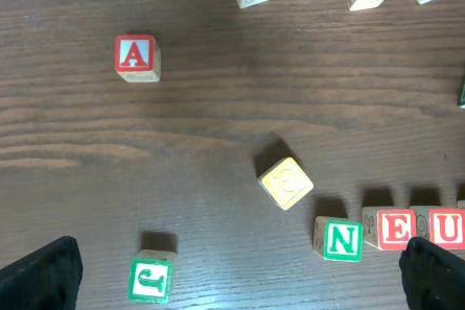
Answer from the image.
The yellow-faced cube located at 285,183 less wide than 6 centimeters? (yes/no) Yes.
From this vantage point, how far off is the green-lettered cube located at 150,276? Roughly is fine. 25 centimeters or so.
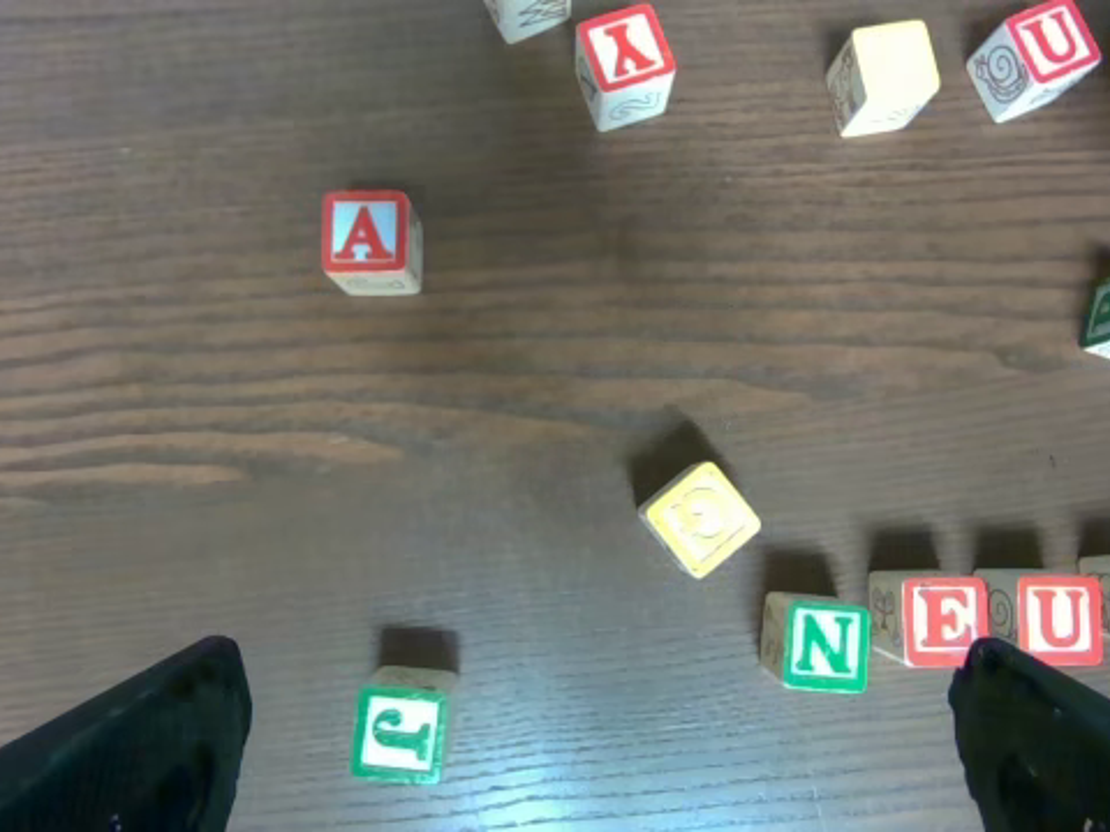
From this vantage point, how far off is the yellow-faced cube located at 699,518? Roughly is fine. 26 centimeters or so.
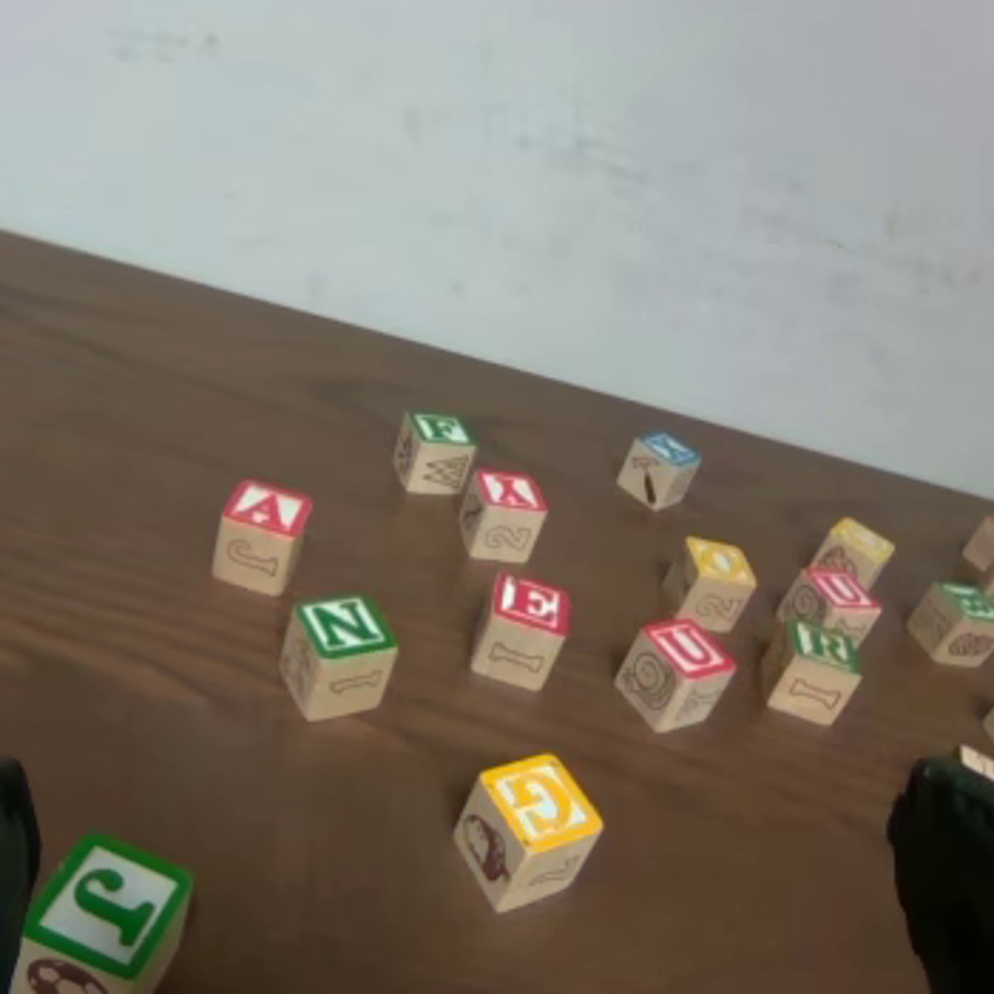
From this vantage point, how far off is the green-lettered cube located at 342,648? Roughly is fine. 31 centimeters or so.
